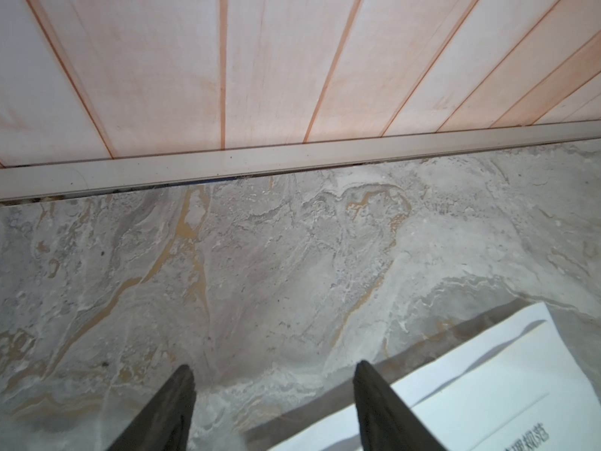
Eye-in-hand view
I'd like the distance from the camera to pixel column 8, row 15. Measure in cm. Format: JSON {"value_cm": 9.2}
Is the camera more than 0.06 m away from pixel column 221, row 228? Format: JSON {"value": true}
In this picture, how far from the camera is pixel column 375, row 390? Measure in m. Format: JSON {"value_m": 0.078}
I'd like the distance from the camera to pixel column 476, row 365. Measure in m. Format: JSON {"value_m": 0.164}
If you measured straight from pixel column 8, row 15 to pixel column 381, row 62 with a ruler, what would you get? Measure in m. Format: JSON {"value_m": 0.191}
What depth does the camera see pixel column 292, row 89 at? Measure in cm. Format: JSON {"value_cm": 17.0}
